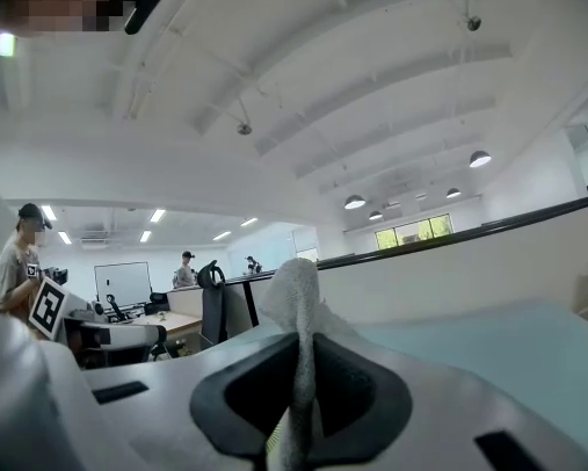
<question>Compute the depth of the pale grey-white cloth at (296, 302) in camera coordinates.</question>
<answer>approx. 4.3 inches</answer>
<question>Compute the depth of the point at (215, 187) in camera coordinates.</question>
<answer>approx. 110.9 inches</answer>
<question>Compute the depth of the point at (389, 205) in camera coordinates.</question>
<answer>approx. 200.1 inches</answer>
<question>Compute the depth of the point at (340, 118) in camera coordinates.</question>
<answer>approx. 122.0 inches</answer>
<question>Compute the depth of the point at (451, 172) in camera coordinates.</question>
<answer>approx. 170.9 inches</answer>
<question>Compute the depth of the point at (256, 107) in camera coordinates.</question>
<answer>approx. 101.2 inches</answer>
